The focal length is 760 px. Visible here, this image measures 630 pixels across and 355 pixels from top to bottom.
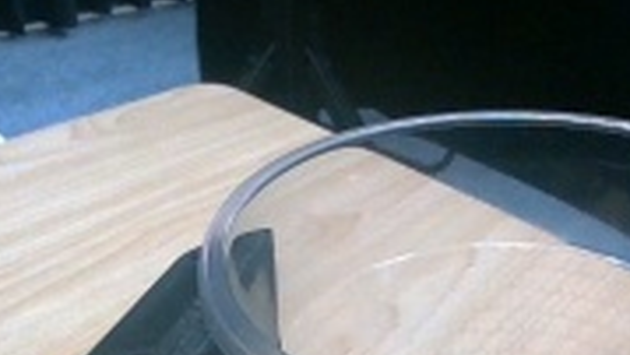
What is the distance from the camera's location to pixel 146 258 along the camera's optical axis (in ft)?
1.203

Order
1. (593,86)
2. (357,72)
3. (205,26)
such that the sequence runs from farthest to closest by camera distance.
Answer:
1. (357,72)
2. (205,26)
3. (593,86)

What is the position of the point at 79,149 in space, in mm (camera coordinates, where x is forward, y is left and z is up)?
(459, 129, 14)

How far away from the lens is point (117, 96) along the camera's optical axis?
6.359ft

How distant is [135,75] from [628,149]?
201.6 centimetres

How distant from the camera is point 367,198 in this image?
4.72 inches

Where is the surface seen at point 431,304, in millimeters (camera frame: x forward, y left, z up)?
(135, -21, -23)

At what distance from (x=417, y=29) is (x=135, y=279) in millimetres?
1194

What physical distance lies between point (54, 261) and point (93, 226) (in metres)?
0.031

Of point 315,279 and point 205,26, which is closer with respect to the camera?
point 315,279

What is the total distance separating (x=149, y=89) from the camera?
6.484ft

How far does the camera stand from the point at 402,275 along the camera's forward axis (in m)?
0.130

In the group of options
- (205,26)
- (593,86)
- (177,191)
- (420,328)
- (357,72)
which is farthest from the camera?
(357,72)

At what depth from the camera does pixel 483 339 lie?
0.458 feet

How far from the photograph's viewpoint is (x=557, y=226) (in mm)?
130

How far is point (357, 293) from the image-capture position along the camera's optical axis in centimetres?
12.2

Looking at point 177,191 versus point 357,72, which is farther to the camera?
point 357,72

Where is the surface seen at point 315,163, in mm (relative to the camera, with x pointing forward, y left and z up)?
(107, 0, 2)

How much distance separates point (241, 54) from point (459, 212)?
1385 millimetres

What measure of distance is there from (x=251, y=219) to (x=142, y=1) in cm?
250.0

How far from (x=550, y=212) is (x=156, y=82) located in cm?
195.1

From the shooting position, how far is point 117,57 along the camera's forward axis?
84.60 inches
